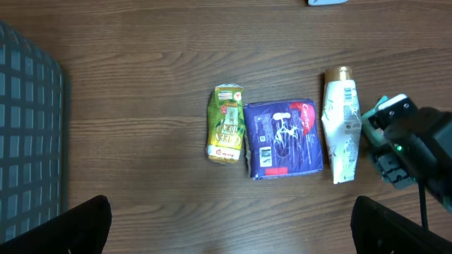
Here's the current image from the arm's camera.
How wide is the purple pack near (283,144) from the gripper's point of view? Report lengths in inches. Around 4.7 inches.
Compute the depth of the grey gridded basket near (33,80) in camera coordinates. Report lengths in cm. Around 31.1 centimeters.
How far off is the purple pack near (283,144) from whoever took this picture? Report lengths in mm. Around 378 millimeters.
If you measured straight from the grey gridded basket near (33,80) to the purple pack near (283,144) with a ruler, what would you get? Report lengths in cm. Around 37.5 centimeters.
